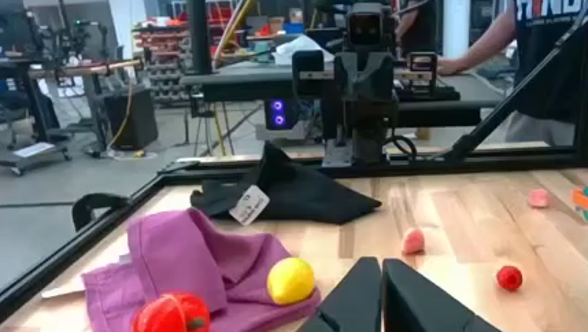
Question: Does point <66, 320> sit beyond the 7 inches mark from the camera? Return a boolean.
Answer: True

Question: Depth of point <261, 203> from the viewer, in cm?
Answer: 62.2 centimetres.

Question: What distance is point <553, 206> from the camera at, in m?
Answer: 0.570 metres.

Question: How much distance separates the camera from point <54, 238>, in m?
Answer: 2.735 metres.

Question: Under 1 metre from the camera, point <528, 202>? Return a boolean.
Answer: True

